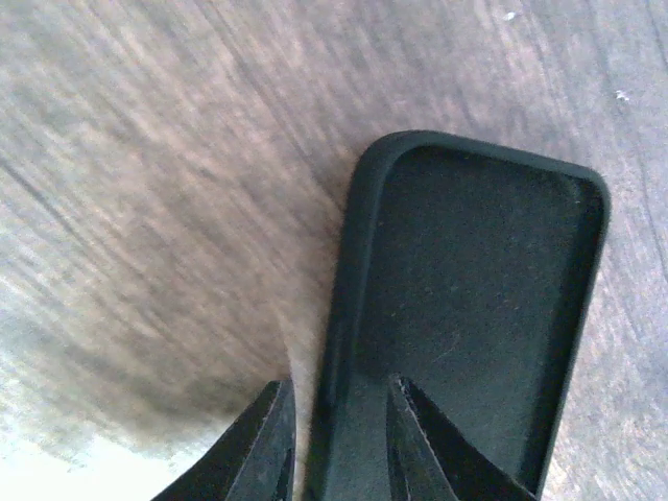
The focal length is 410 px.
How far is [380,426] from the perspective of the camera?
104 mm

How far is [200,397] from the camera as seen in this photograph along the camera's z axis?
3.54 inches

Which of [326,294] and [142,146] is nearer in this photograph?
[142,146]

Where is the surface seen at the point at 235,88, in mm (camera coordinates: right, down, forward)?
(-20, -33, 81)

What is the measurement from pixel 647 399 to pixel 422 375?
119mm

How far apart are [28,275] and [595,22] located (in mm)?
152

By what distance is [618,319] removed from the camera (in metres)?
0.144

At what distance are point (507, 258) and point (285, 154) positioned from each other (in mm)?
64

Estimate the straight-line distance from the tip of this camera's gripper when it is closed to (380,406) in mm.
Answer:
13

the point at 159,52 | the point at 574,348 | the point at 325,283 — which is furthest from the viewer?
the point at 574,348

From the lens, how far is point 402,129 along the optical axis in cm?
9.7

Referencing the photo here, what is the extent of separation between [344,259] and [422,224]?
0.020 m

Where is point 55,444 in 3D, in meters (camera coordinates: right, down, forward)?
(-0.056, 0.038, 0.080)

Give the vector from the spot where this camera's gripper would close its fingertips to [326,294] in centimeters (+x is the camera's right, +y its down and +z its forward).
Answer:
(-0.3, -2.5, 0.2)

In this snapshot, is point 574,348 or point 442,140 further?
point 574,348

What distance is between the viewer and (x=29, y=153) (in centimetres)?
7.0

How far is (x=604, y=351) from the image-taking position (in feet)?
0.474

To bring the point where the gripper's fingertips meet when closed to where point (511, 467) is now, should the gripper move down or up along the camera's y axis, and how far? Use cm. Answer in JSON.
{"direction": "down", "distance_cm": 3.3}

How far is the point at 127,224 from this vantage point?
0.078m

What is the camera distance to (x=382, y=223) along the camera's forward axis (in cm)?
9.3

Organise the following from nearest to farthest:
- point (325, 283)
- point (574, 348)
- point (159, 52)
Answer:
point (159, 52) < point (325, 283) < point (574, 348)

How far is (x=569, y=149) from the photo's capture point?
119 mm

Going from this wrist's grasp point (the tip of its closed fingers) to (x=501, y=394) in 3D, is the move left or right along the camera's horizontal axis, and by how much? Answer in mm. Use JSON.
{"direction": "right", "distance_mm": 47}

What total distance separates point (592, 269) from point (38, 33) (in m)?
0.138

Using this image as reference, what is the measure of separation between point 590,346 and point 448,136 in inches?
3.93

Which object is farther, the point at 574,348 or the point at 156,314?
the point at 574,348

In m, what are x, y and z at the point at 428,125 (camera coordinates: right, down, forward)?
(0.022, -0.031, 0.099)
